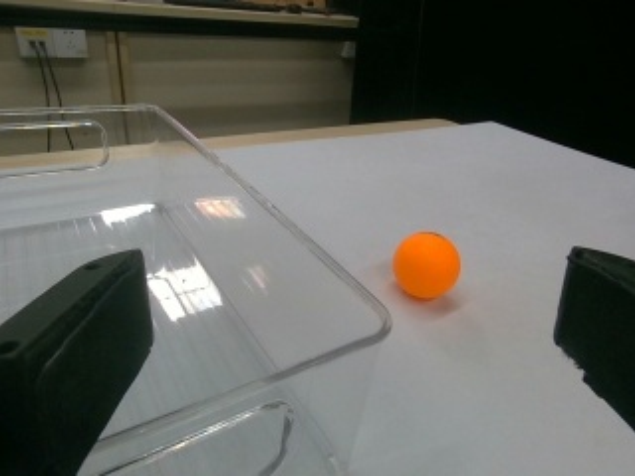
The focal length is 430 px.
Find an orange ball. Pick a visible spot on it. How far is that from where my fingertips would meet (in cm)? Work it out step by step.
Where the fingertips would meet: pixel (346, 266), depth ~ 11.4 cm
Orange ball: pixel (427, 260), depth ~ 24.7 cm
Ahead = object depth - fingertip depth = 24.7 - 11.4 = 13.3 cm
Right of the fingertips ~ 5.8 cm
Down from the fingertips ~ 0.6 cm
Straight-line distance = sqrt(ahead**2 + right**2 + down**2) = sqrt(13.3**2 + 5.8**2 + 0.6**2) = 14.5 cm
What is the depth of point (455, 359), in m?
0.223
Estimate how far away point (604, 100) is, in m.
0.921
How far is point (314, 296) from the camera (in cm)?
15.9
